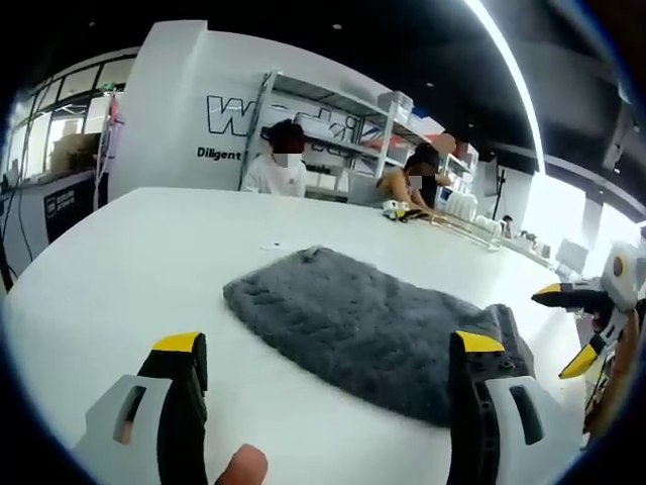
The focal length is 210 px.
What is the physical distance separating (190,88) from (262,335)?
2.694 metres

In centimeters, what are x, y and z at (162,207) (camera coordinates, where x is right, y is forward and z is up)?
(-44.1, 44.3, 9.5)

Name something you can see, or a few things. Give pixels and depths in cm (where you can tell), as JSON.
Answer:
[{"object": "rack", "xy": [469, 217], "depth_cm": 103.5}, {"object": "white table", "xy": [141, 253]}, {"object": "grey fluffy towel", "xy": [363, 323], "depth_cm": 18.9}]

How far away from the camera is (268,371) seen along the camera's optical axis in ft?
0.460

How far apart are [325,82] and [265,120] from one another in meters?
1.128

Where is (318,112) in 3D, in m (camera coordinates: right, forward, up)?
(-0.110, 2.483, 1.739)

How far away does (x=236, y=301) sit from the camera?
191 millimetres

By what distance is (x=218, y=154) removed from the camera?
209.1cm

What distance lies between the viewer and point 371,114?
8.118 feet

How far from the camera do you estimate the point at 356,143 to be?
290.0 cm

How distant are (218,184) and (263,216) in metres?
2.105

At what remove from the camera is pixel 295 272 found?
0.827 ft

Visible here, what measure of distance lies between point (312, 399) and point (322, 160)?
115.02 inches

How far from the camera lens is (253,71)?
1850 mm

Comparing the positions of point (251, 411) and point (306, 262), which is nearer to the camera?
point (251, 411)

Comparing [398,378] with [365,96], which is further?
[365,96]

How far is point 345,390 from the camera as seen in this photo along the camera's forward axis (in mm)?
136

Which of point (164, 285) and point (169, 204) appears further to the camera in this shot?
point (169, 204)
